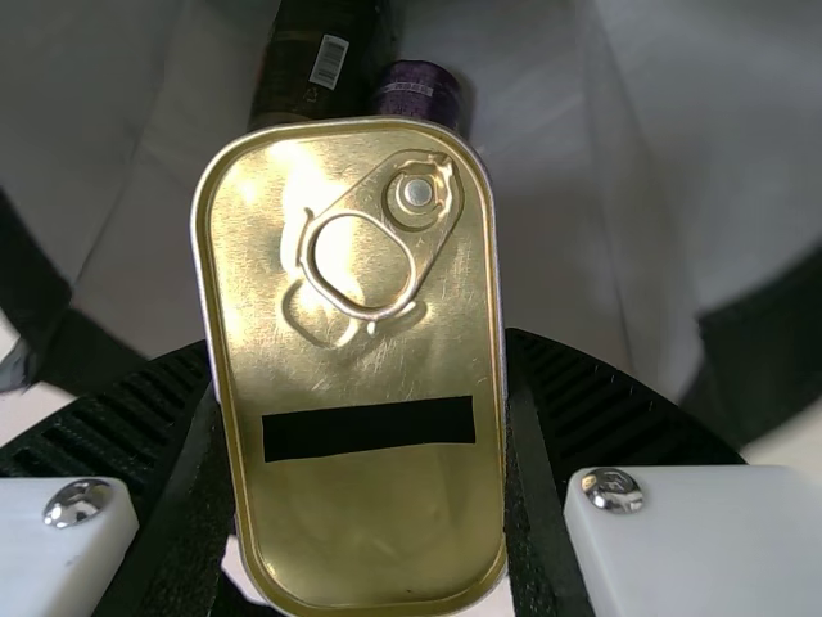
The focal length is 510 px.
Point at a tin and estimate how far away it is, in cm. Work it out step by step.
Location: (366, 500)
Edges: (214, 381), (501, 358)
Size in pixels = √((501 − 214)² + (381 − 358)²) = 288 px
Real size ≈ 5.3 cm
Distance = focal length × real size / size in pixels = 510 × 5.3 / 288 = 9.4 cm
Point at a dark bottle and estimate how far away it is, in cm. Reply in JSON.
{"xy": [314, 63], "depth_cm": 28.2}
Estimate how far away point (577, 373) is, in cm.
9.6
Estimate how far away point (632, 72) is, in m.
0.34
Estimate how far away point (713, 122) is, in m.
0.32
